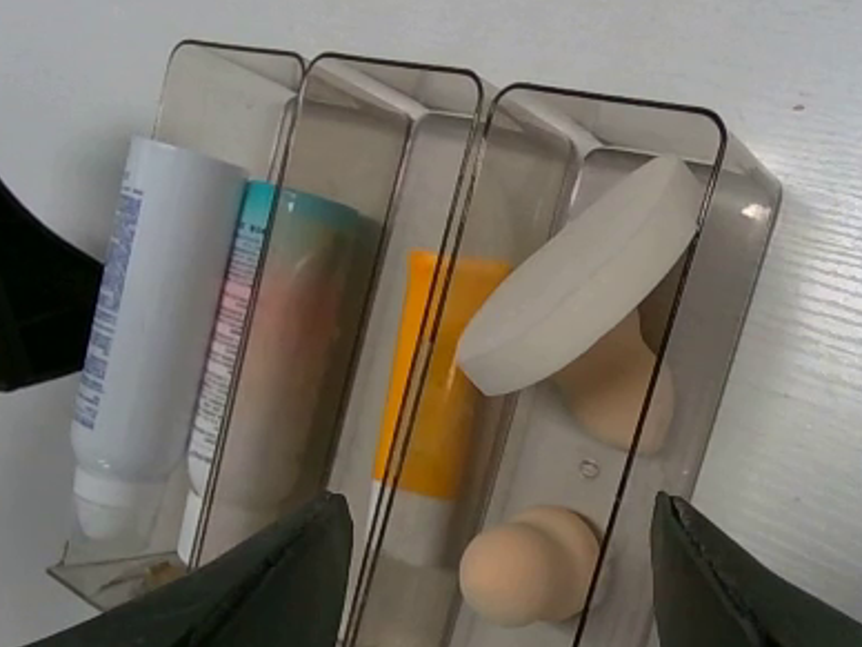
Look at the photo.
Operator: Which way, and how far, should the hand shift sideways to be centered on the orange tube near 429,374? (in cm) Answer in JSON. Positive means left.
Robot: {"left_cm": 2.8}
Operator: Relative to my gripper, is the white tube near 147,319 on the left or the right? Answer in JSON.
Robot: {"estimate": "left"}
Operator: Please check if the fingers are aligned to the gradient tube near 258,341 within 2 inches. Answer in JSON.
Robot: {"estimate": false}
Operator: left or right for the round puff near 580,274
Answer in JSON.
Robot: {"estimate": "right"}
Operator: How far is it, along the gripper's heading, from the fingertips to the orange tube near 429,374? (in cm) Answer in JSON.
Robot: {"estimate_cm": 10.6}
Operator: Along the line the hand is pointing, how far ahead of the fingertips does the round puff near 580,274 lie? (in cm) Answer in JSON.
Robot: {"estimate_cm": 8.8}
